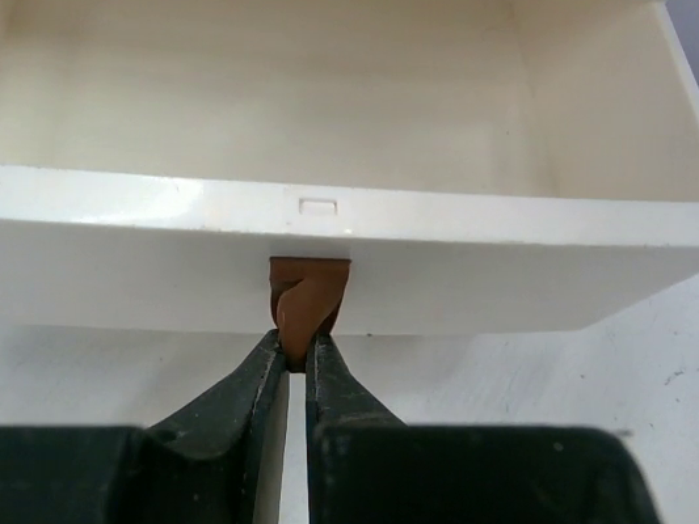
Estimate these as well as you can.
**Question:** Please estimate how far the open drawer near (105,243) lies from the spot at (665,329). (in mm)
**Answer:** About 314 millimetres, straight-line.

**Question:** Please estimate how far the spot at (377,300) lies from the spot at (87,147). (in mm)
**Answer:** About 124 millimetres, straight-line.

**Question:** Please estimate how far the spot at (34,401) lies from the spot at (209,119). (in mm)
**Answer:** About 147 millimetres, straight-line.

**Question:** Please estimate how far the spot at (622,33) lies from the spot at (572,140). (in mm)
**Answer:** About 41 millimetres, straight-line.

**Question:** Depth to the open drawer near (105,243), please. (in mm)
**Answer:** It's about 114 millimetres away.

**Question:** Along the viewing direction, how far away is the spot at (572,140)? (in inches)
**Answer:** I'd estimate 8.6 inches.

